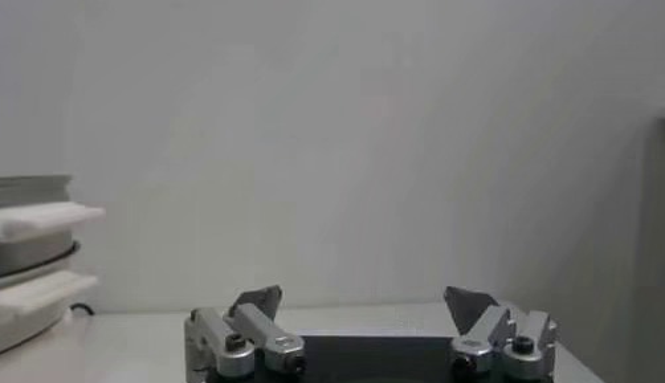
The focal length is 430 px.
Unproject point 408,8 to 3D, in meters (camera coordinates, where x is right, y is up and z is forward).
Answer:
(0.111, 0.266, 0.629)

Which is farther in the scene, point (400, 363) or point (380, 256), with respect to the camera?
point (380, 256)

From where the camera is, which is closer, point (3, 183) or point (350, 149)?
point (3, 183)

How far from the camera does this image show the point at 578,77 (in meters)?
0.630

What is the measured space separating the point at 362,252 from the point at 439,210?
0.133 metres

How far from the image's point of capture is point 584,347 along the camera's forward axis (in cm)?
66.6

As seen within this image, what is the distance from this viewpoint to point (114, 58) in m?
0.650

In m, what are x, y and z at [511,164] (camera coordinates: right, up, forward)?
(0.270, 0.040, 0.645)

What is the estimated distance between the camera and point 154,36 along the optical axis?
2.117ft

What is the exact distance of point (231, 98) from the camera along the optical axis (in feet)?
2.128

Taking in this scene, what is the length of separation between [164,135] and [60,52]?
19.8 cm

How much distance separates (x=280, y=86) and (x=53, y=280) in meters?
0.398

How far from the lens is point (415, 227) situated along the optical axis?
0.657 m

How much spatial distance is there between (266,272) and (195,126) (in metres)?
0.245

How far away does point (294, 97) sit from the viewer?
2.117 ft

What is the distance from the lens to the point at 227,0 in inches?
25.08

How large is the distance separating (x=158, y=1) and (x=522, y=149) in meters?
0.582

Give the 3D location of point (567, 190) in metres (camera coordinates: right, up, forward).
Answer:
(0.357, 0.002, 0.646)

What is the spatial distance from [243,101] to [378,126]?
204mm

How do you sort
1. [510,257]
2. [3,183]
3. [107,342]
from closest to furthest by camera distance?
[3,183] → [107,342] → [510,257]

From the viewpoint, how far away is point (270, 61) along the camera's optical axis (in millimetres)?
642

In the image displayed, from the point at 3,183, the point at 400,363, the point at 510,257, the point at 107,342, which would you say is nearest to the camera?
the point at 400,363

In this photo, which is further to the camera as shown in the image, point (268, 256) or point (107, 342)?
point (268, 256)
